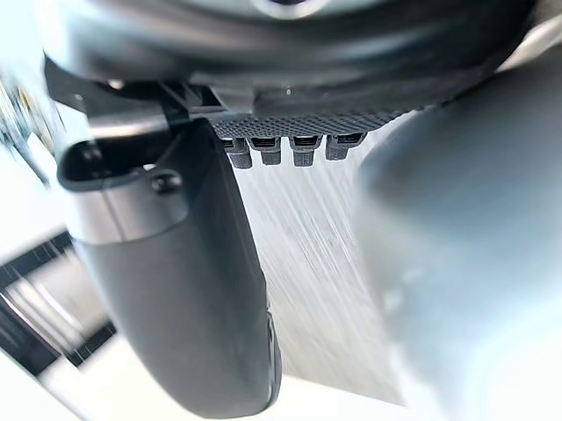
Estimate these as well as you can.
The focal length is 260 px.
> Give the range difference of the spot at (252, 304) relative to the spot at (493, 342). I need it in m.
-0.027 metres
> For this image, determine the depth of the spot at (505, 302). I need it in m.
0.083 metres
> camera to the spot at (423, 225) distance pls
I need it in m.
0.091 metres
